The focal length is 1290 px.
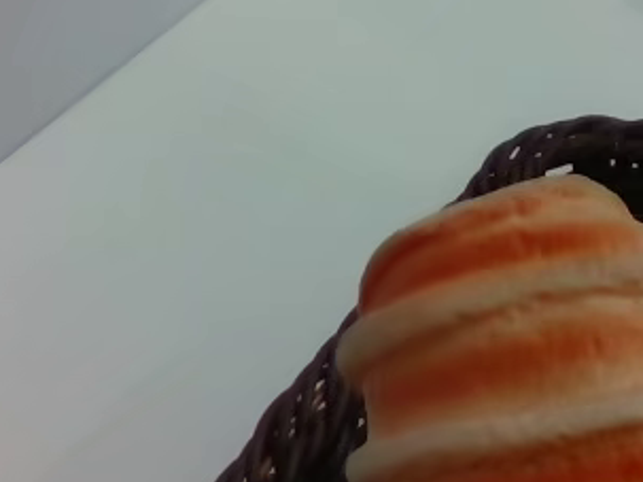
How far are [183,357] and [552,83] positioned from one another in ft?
0.657

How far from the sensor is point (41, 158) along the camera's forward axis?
52.2 centimetres

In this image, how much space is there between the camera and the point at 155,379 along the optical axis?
1.438 feet

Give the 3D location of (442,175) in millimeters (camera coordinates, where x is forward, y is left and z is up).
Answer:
(501, -47, 26)

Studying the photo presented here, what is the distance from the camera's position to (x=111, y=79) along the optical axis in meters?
0.556

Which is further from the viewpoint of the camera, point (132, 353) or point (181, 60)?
point (181, 60)

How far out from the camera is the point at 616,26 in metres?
0.560

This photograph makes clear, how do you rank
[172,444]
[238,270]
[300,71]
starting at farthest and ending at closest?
1. [300,71]
2. [238,270]
3. [172,444]

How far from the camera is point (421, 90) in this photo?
0.539m

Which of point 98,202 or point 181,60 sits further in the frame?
point 181,60

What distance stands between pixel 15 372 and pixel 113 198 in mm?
88

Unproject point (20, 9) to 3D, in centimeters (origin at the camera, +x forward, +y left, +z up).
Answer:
(49.8, 11.7, 9.0)

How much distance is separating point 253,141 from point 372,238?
2.93 inches

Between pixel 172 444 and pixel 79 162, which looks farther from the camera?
pixel 79 162

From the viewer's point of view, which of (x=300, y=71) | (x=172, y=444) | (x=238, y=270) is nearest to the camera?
(x=172, y=444)

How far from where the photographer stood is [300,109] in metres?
0.535

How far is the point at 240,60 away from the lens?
0.561 meters

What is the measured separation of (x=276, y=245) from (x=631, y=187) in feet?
0.487

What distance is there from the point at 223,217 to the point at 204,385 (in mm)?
80

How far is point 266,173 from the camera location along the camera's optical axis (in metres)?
0.509

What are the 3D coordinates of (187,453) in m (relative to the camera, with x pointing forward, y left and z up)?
(0.417, 0.043, -0.068)

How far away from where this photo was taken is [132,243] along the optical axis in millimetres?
485

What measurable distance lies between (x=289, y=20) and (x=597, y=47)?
5.38 inches
